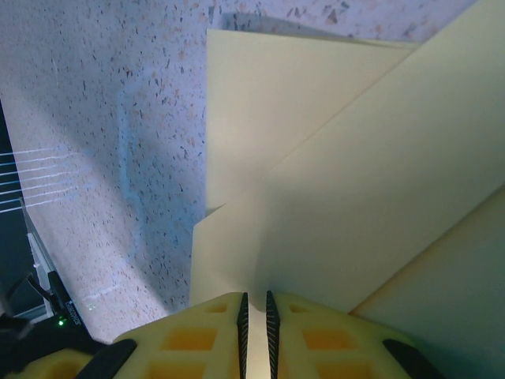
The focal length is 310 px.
Question: Where do I need to move, side to side and up and down, to be pointing at the paper sheet at pixel x=404, y=162? Answer in a sentence.
Answer: The horizontal and vertical correction to target the paper sheet at pixel x=404, y=162 is 0.027 m to the right and 0.052 m up.

Question: The paper sheet at pixel x=404, y=162 is how far from the camera? Answer in a sentence.
Answer: From the viewpoint of this photo, the paper sheet at pixel x=404, y=162 is 0.057 m away.

